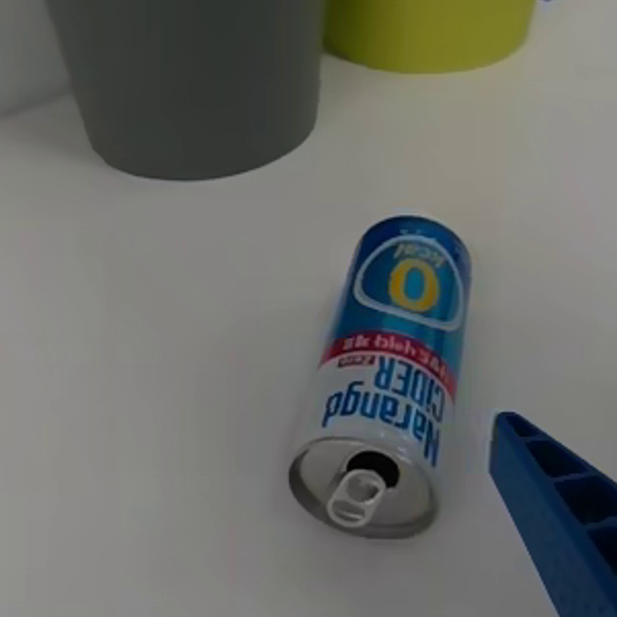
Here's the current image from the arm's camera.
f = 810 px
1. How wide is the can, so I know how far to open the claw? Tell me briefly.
I'd say 5.0 centimetres.
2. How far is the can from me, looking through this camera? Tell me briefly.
I'd say 28.2 centimetres.
